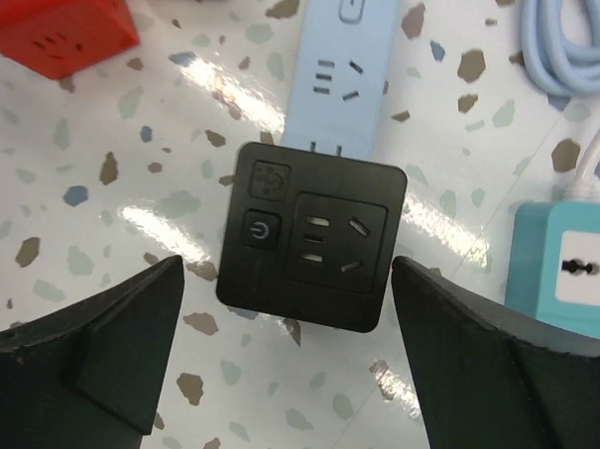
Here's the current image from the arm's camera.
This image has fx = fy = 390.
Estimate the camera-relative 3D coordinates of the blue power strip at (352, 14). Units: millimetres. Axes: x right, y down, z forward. (28, -94, 177)
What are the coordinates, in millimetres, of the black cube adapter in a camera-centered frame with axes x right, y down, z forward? (10, -1, 157)
